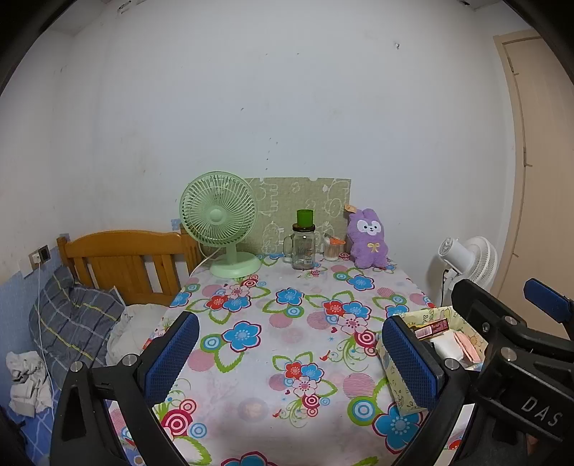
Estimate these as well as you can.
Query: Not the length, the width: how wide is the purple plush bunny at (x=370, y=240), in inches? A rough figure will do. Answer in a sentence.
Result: The breadth of the purple plush bunny at (x=370, y=240) is about 5 inches.
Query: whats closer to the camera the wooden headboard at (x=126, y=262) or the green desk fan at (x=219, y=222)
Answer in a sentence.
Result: Looking at the wooden headboard at (x=126, y=262) and the green desk fan at (x=219, y=222), the camera sits closer to the green desk fan.
